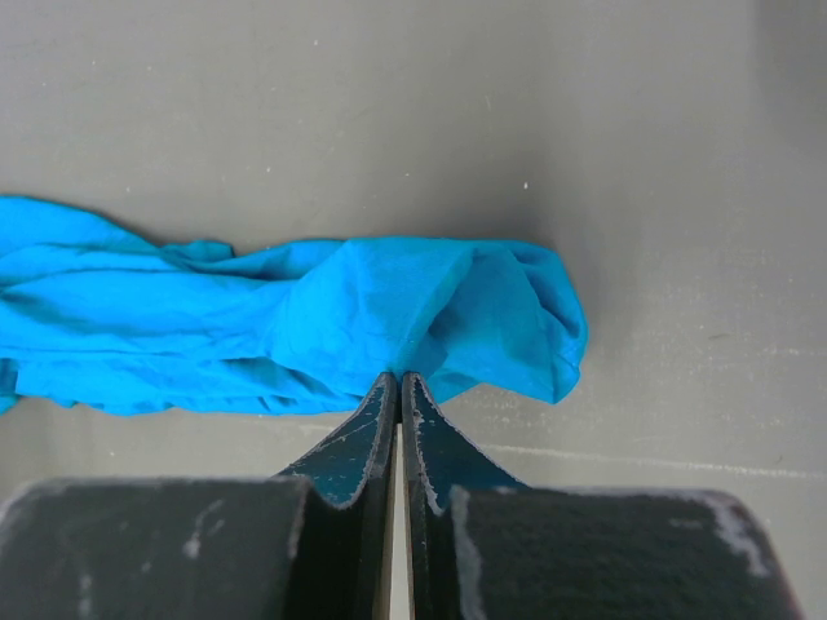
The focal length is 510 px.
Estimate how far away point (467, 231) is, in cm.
27.9
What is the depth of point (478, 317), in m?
0.19
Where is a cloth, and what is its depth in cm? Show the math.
Pixel: (119, 323)
Endpoints: (290, 412), (293, 242)
Size in pixels = sqrt((293 - 290)^2 + (412 - 242)^2) = 170 px
Real size: about 10.5 cm
Depth = focal length * real size / size in pixels = 510 * 10.5 / 170 = 31.5 cm
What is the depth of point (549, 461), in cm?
28.0
